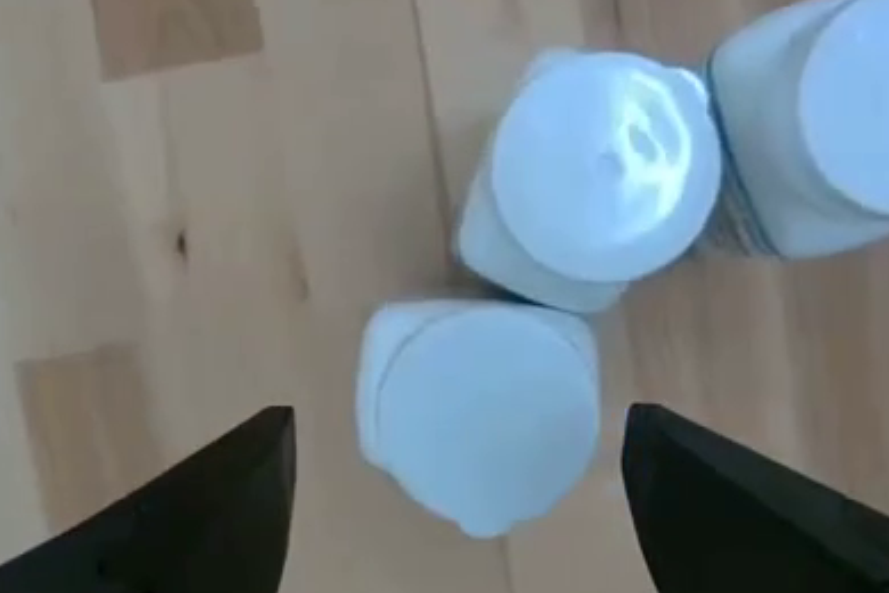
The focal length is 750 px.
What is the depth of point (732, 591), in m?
0.079
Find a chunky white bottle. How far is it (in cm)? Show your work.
Position in the image: (475, 377)
Edges: (359, 419), (598, 419)
Size in pixels = 598 - 359 = 239 px
Actual size ≈ 4.1 cm
Depth = focal length · actual size / size in pixels = 750 · 4.1 / 239 = 12.9 cm
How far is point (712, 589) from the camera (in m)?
0.082
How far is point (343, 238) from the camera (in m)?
0.209
